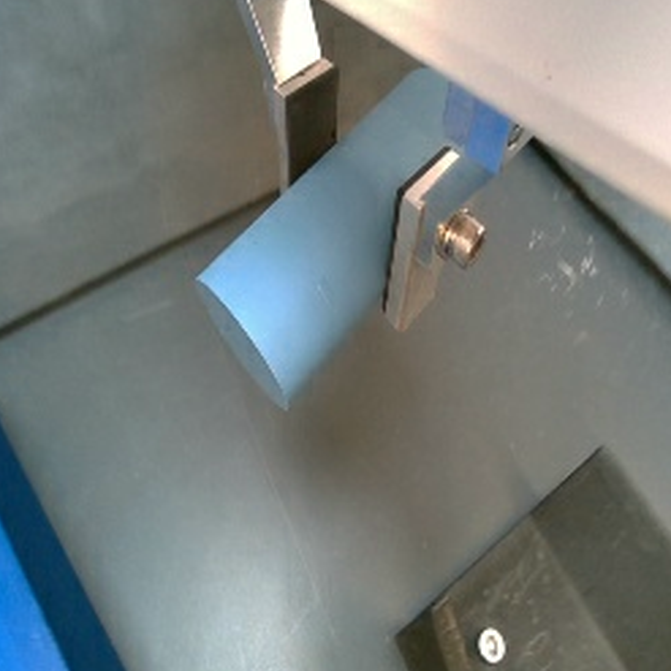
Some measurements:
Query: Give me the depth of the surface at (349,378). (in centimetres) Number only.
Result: 23.7
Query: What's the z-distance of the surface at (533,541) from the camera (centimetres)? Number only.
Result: 19.7
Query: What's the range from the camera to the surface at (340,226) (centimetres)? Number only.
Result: 13.0
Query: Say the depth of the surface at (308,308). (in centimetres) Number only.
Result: 12.3
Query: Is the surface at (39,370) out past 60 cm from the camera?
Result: no
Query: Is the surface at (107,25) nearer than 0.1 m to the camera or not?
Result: no
